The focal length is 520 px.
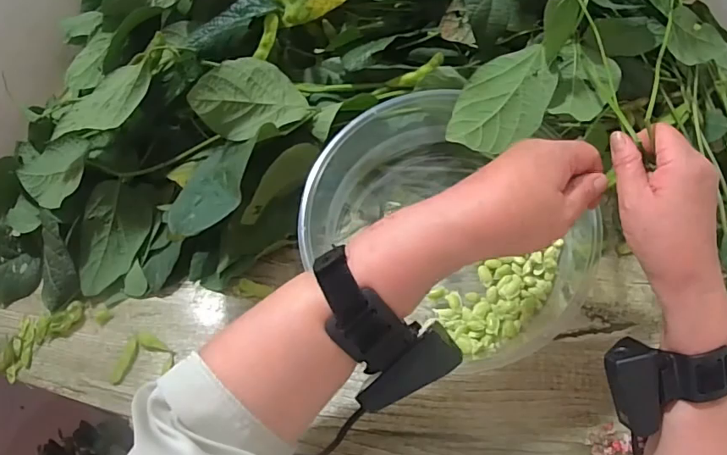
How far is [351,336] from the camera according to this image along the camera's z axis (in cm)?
28.7

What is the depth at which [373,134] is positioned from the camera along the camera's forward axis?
46.4 cm

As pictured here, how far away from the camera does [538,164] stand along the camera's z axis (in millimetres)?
293

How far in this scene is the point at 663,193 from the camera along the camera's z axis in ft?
0.947

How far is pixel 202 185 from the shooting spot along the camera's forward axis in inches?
17.36

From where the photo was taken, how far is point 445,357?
0.310 m

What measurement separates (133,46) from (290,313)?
465mm

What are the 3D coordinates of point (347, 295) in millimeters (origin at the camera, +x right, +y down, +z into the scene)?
(-9, 37, 288)

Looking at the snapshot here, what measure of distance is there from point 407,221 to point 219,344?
0.131 metres

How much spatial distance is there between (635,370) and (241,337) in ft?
0.830

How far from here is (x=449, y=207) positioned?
0.948 ft

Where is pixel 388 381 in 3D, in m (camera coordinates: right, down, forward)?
(0.013, 0.096, 0.318)

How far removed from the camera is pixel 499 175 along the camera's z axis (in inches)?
11.51

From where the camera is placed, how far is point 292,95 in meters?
0.478

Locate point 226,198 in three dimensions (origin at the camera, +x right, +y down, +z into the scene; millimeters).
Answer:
(-113, -24, 414)
